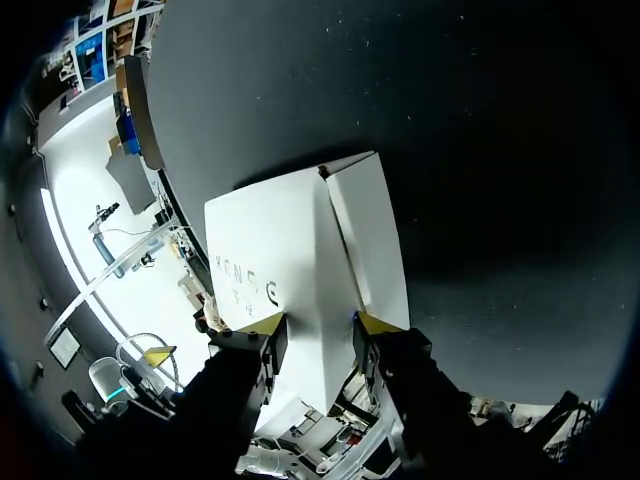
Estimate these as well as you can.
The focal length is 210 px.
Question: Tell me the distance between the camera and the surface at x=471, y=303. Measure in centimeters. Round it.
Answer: approximately 10 centimetres

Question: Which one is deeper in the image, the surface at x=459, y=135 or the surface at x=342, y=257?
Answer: the surface at x=342, y=257

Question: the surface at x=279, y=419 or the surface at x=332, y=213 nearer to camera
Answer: the surface at x=332, y=213

